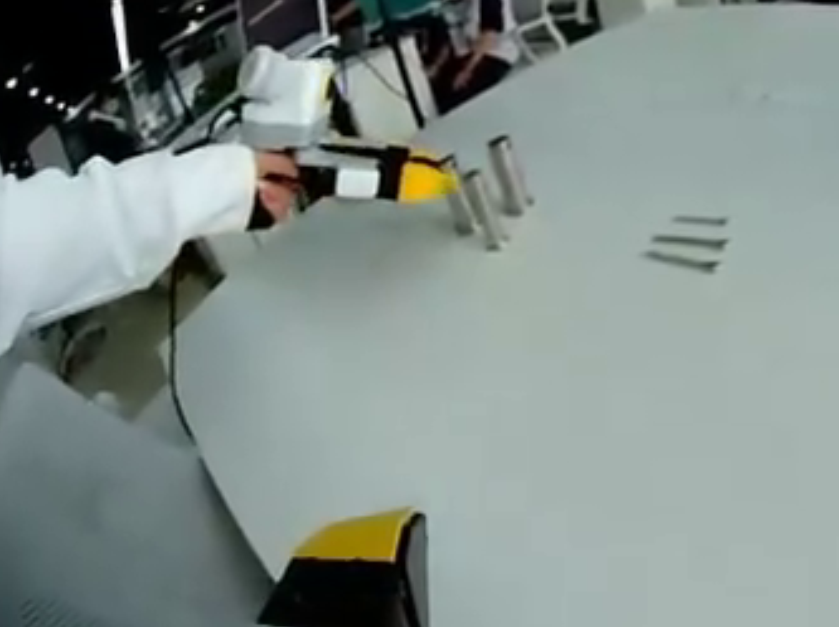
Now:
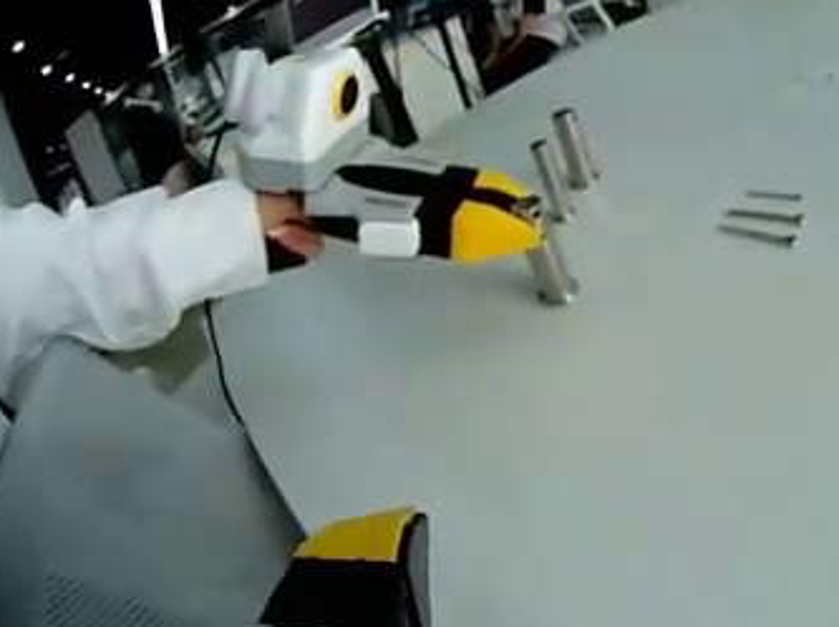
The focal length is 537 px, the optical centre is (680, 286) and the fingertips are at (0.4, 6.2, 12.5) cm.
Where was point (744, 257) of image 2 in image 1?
[672, 282]
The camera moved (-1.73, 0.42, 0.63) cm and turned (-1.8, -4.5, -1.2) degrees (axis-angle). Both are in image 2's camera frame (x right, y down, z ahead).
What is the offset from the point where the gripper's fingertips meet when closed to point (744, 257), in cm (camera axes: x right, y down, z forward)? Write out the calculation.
Same point in image 1: (672, 282)
Lens distortion: small
With the camera's turn undone = (672, 282) rotated by (1.8, 4.5, 1.2) degrees = (714, 265)
Shift in x = 714 - 744 = -30 px
Pixels from centre = 714 - 680 = 34 px
Depth = (focal length * move right - pixels from centre * move ahead) / shift = (537 * (-1.73) - 34 * 0.63) / (-30) = (-929.01 - 21.42) / (-30) = -950.43 / (-30) = 31.7 cm
Right of the camera = (x - centre x) * depth / focal length = (744 - 680) * 31.7 / 537 = 3.8 cm
Down from the camera = (y - centre y) * depth / focal length = (257 - 286) * 31.7 / 537 = -1.7 cm
From the fingertips = (right, down, depth) - fingertips = (3.8, -1.7, 31.7) - (0.4, 6.2, 12.5) = (3.4, -7.9, 19.2) cm
Between the fingers? no
